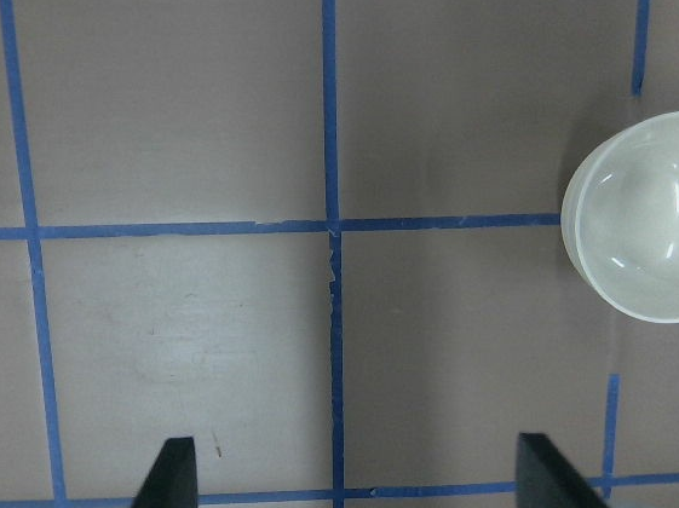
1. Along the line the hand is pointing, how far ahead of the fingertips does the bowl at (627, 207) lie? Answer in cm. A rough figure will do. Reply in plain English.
That'd be 31 centimetres.
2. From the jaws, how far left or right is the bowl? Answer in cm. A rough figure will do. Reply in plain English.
25 centimetres right, more or less.
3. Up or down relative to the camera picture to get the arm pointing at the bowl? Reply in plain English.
Up, in its own frame.
